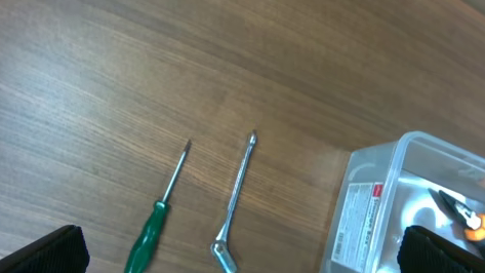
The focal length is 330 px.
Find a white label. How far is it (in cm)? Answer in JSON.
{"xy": [358, 213], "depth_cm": 31.5}
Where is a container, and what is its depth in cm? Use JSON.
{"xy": [399, 170], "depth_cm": 28.8}
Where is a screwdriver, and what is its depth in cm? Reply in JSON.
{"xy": [140, 255], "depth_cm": 30.5}
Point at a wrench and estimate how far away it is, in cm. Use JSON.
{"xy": [218, 246], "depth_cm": 32.8}
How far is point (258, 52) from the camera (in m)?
0.38
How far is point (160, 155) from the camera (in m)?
0.33
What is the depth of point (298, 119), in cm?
37.8
